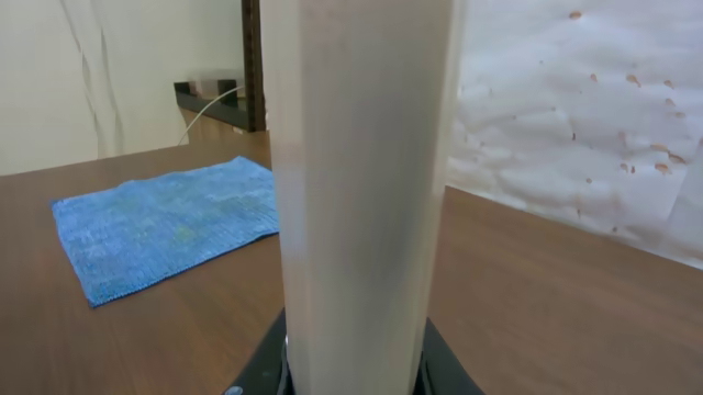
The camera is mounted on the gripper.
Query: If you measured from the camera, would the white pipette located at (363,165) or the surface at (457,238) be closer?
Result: The nearer one is the white pipette located at (363,165).
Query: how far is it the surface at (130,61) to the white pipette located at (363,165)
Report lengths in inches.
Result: ~65.4 inches
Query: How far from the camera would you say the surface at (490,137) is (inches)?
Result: It's about 20.4 inches away.
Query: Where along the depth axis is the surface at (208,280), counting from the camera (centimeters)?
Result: The camera is 36.1 centimeters from the surface at (208,280).
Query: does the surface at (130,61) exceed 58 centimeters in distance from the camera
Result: yes
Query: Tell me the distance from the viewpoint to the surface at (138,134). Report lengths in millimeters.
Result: It's about 1462 millimeters away.
